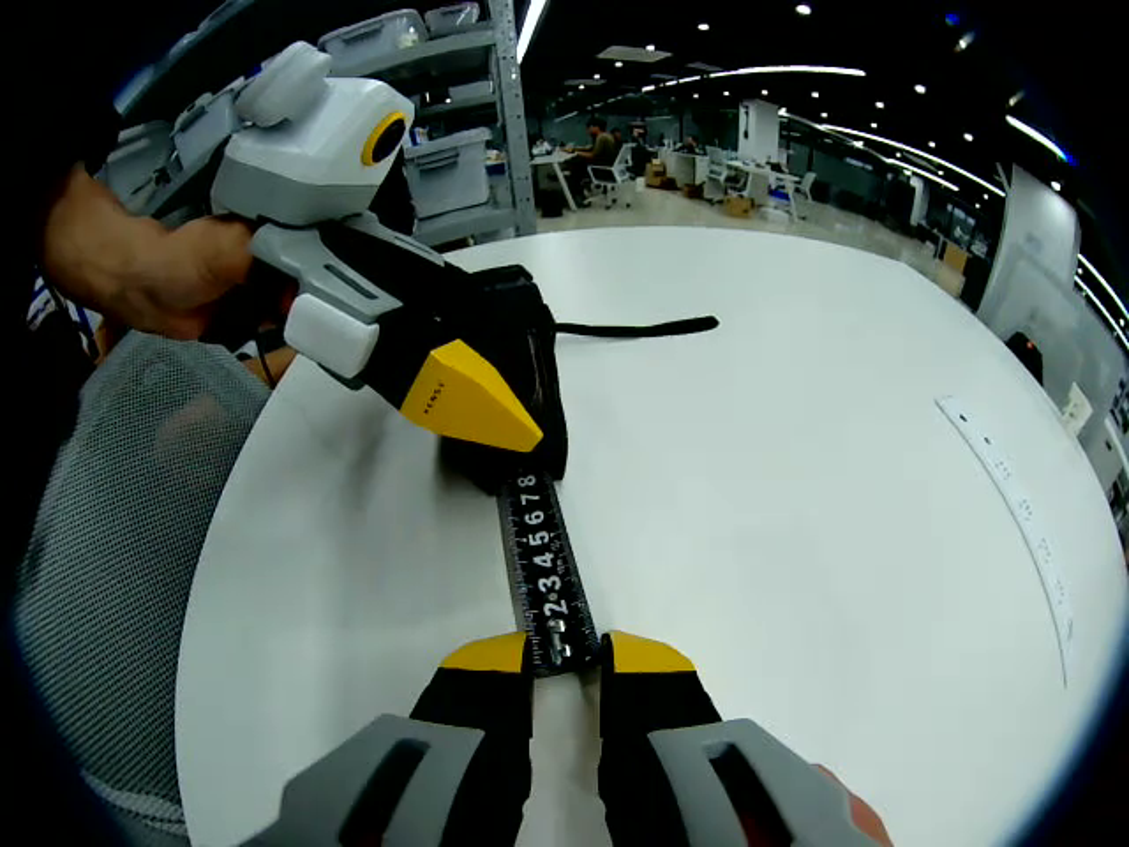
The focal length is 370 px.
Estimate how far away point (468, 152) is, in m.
0.781
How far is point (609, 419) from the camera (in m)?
0.207
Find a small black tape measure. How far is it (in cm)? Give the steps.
Pixel: (547, 586)
Opposite edges: (513, 582), (576, 565)
Size in pixels = √((576 - 513)² + (582 - 565)²) = 65 px
Real size ≈ 2.3 cm
Depth = focal length · real size / size in pixels = 370 · 2.3 / 65 = 13.1 cm
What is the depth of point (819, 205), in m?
3.628
